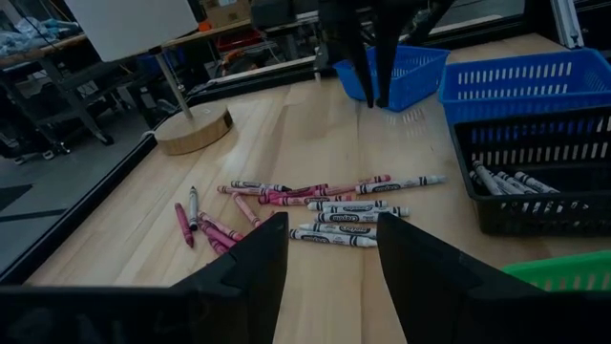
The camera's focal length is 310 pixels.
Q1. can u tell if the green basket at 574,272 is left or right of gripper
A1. Right.

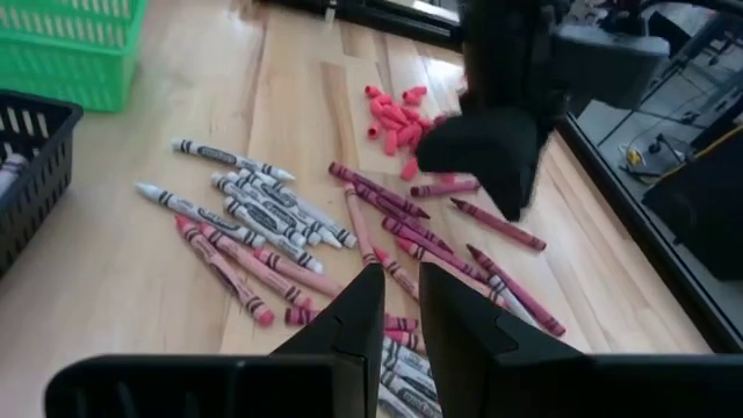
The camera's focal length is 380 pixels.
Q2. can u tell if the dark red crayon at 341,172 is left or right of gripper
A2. Left.

